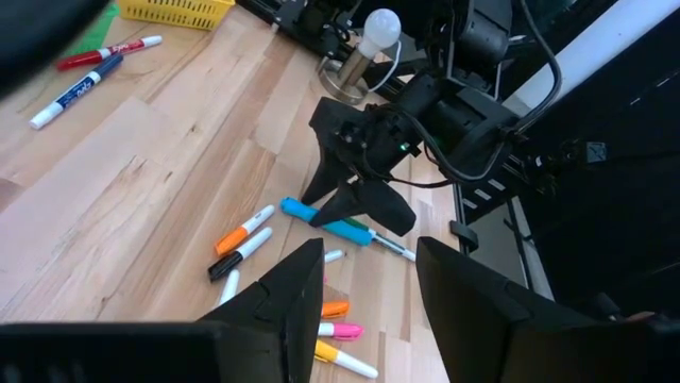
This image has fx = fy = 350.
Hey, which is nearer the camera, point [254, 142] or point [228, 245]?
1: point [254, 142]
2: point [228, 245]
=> 2
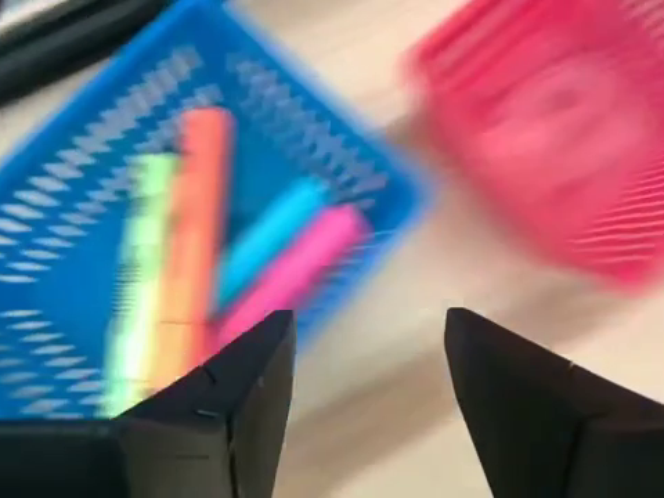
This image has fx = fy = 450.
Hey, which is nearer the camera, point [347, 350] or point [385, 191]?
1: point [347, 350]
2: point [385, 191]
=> 2
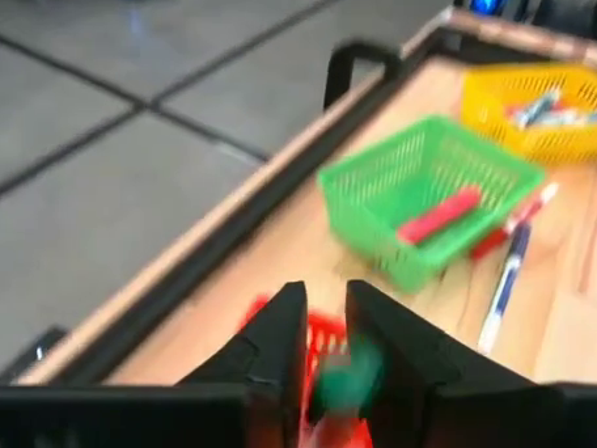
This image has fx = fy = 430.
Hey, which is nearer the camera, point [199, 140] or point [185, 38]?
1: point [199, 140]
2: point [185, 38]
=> 1
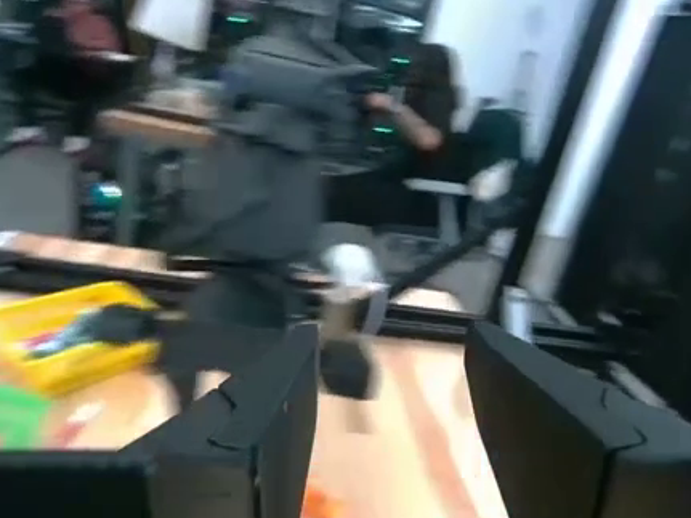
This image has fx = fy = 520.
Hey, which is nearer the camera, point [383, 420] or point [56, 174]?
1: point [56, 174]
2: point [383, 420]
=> 2
